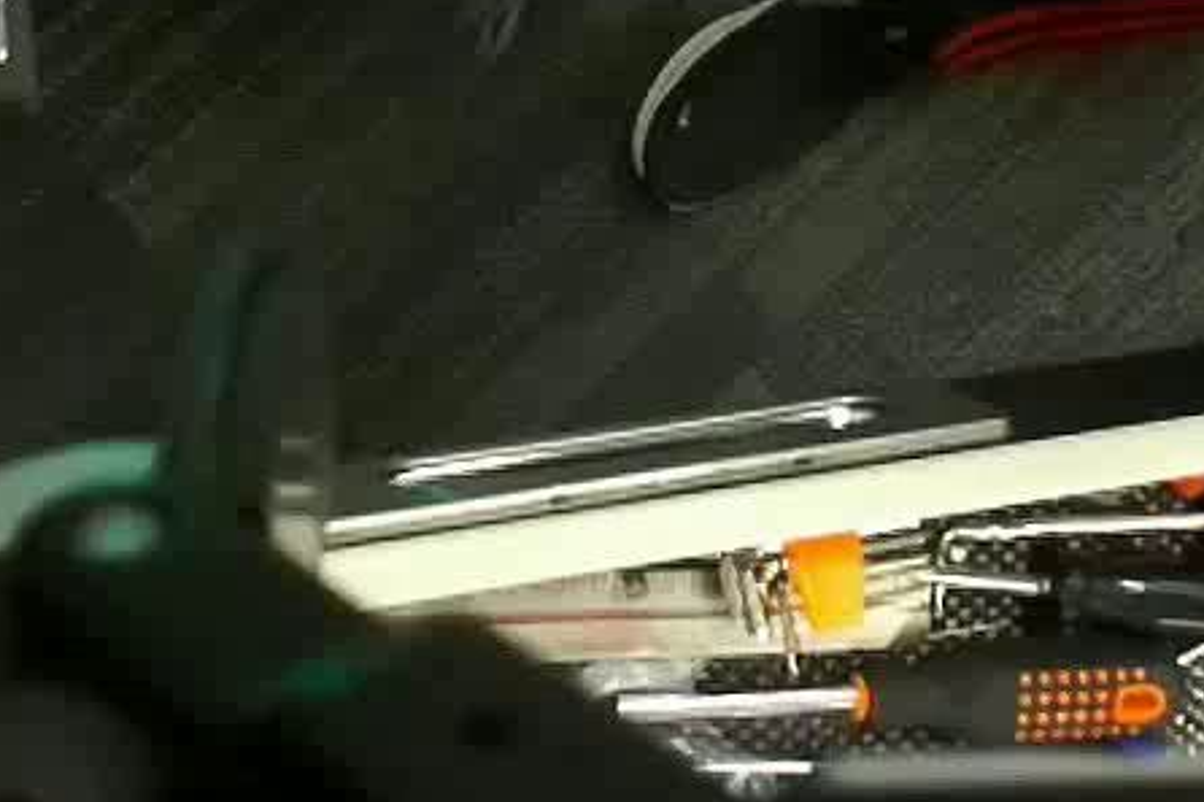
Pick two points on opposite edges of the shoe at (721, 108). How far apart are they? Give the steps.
Actual size ~ 21.9 cm
Opposite edges: (629, 160), (889, 15)
Size in the image = sqrt((889 - 629)**2 + (160 - 15)**2) = 298 px
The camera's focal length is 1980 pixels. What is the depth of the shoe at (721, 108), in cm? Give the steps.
Distance from the camera = focal length * actual size / size in the image = 1980 * 21.9 / 298 = 145.5 cm
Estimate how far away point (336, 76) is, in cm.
134.6
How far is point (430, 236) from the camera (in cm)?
137.1
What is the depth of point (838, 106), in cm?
144.1
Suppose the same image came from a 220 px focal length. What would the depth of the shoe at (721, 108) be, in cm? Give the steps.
Distance from the camera = focal length * actual size / size in the image = 220 * 21.9 / 298 = 16.2 cm
